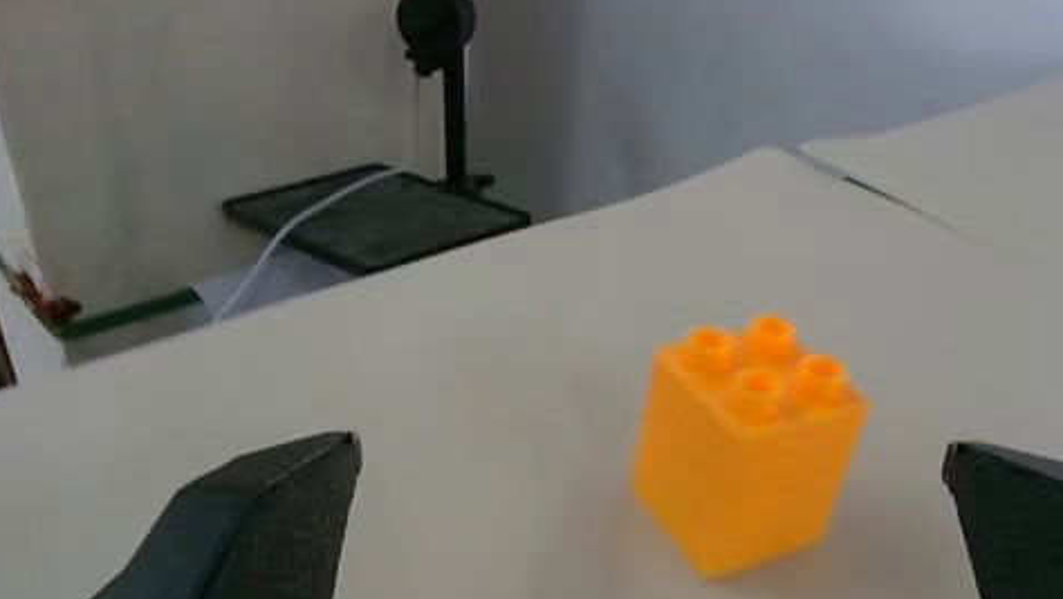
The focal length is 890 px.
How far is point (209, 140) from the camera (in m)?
0.774
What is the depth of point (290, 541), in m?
0.080
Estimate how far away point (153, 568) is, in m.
0.066
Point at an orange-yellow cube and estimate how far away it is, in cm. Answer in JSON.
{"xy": [756, 418], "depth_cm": 18.0}
